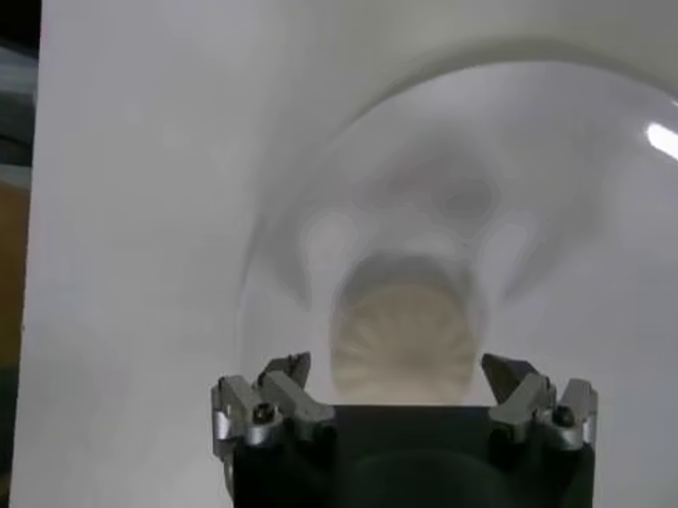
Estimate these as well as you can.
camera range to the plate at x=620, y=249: 24.8 cm
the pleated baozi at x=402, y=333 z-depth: 23.2 cm
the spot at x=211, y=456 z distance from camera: 28.0 cm
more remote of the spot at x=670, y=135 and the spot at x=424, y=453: the spot at x=670, y=135
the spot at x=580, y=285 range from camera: 25.2 cm
